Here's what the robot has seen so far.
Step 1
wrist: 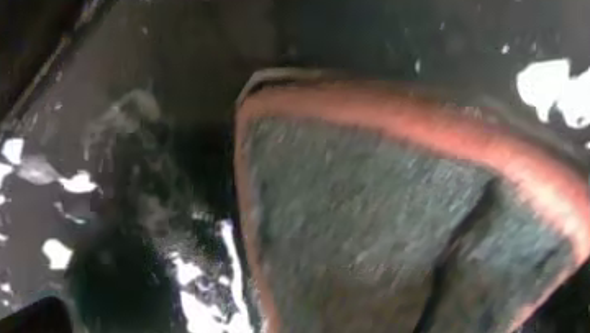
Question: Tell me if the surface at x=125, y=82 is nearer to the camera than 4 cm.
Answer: no

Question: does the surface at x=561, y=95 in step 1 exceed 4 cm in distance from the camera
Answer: yes

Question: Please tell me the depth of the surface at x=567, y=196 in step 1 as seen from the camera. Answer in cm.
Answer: 8.3 cm

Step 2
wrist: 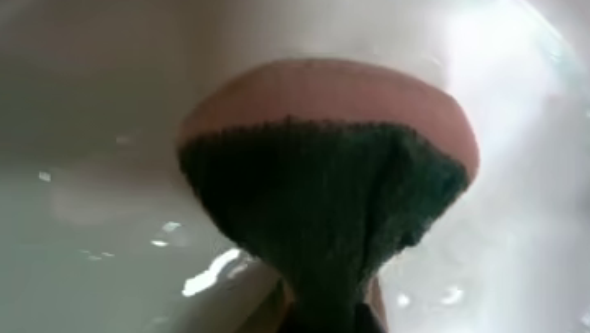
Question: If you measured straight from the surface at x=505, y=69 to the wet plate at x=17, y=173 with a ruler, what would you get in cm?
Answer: 9.9 cm

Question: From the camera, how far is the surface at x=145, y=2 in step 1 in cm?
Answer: 8.5 cm

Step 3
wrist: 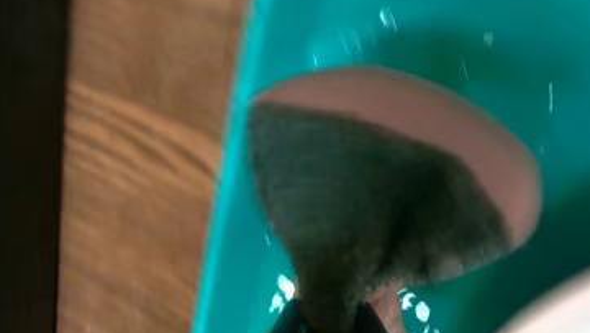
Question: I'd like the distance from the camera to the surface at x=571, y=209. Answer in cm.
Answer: 13.2 cm

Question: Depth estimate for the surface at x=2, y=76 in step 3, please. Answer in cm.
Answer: 17.1 cm

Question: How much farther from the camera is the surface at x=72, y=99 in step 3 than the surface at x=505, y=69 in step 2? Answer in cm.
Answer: 9.6 cm

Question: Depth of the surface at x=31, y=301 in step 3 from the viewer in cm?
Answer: 21.6 cm

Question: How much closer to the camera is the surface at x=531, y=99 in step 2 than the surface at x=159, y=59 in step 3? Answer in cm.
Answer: 7.2 cm

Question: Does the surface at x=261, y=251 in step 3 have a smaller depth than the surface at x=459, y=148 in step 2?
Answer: no

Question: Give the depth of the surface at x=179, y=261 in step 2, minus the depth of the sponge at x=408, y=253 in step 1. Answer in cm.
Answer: 2.8 cm

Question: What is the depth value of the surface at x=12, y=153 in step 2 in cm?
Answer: 10.3 cm

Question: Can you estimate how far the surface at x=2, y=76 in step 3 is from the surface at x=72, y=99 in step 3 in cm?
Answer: 3.3 cm

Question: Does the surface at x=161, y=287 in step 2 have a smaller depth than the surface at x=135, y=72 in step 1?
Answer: no

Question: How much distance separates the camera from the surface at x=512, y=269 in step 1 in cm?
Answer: 8.6 cm

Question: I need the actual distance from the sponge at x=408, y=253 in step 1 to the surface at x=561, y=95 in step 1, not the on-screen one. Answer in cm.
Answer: 3.5 cm

